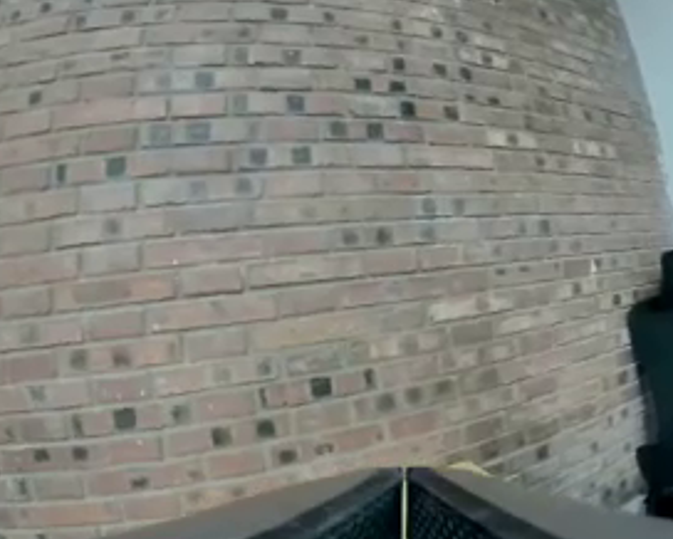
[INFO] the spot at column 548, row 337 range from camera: 33.6 in.
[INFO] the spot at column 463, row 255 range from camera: 32.4 in.
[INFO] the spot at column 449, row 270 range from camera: 32.0 in.
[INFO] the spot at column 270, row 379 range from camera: 28.0 in.
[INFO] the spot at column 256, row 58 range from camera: 30.4 in.
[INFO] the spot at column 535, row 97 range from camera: 36.6 in.
